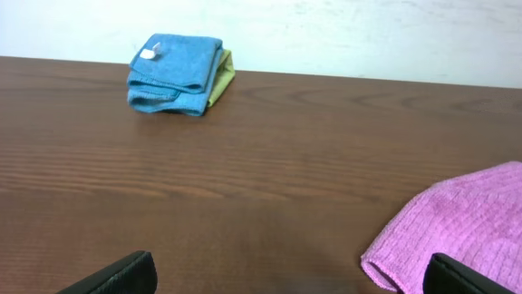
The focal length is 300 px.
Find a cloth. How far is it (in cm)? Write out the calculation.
Location: (171, 78)
Endpoints: (131, 71), (213, 77)
Size in pixels = √((213 − 131)² + (77 − 71)²) = 82 px
Real size ≈ 11.7 cm
Depth = focal length × real size / size in pixels = 300 × 11.7 / 82 = 42.8 cm
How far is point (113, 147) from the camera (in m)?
0.382
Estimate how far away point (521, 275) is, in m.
0.275
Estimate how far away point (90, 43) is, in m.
0.576
